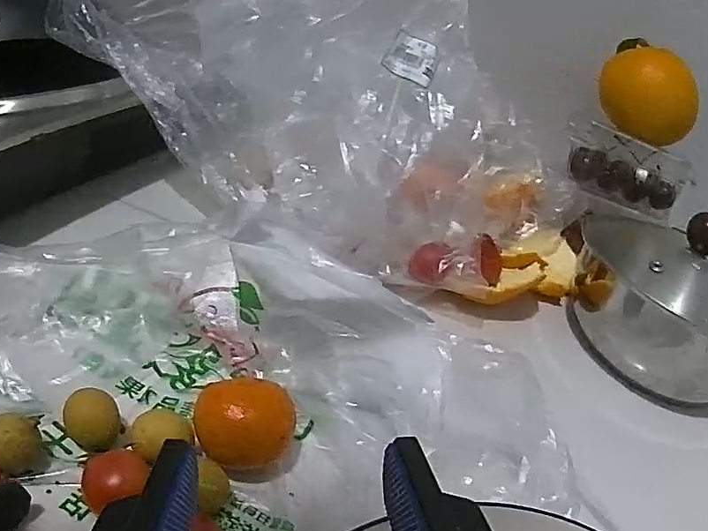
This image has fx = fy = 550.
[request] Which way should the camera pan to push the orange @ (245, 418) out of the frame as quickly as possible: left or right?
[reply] Right
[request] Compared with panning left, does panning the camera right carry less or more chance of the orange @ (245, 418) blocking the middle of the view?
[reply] Less
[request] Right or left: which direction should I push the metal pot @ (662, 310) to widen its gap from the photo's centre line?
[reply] Right
